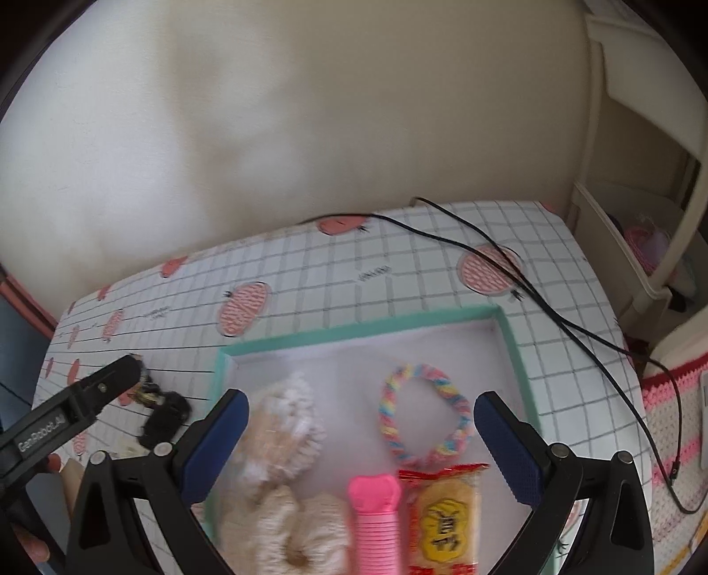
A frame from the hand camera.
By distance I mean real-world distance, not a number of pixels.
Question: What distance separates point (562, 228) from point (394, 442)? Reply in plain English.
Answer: Best guess: 29.4 centimetres.

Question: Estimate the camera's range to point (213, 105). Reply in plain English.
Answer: The camera is 24.4 centimetres from point (213, 105).

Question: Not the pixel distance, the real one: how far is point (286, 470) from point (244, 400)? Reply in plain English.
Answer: That's roughly 8.8 centimetres.

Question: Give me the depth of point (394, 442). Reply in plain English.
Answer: 16.5 centimetres.

